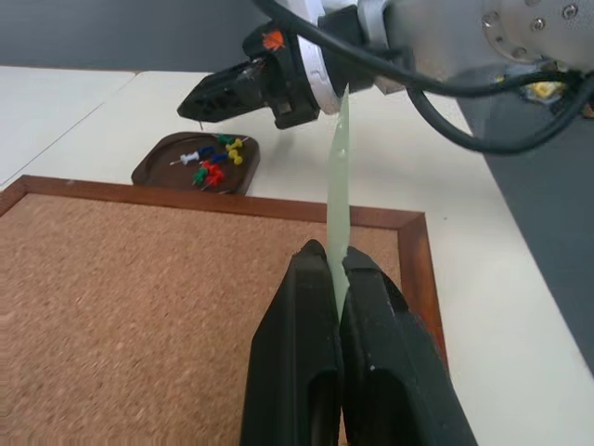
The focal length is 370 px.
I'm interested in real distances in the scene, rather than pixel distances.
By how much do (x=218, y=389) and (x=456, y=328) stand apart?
125 millimetres

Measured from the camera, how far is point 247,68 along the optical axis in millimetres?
217

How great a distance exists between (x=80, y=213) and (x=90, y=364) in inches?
4.73

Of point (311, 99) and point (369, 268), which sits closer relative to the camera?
point (369, 268)

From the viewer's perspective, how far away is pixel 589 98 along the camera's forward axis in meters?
0.157

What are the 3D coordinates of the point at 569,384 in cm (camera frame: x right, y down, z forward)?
(13.1, 7.6, 17.4)

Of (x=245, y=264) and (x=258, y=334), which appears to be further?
(x=245, y=264)

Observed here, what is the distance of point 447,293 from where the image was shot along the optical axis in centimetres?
20.9

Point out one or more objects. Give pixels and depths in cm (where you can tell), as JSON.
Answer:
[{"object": "green note", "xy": [340, 159]}, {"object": "tray", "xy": [162, 172], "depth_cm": 28.2}]

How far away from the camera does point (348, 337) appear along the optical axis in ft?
0.204

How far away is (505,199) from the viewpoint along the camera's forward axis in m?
0.276

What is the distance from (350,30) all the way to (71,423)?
0.221m

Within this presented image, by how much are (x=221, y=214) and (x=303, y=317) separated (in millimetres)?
187

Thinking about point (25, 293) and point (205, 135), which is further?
point (205, 135)

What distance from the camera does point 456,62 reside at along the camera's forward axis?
0.591ft

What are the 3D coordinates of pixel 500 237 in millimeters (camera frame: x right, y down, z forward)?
(137, 8, 244)

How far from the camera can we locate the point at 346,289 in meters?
0.070

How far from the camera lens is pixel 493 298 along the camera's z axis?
8.20 inches
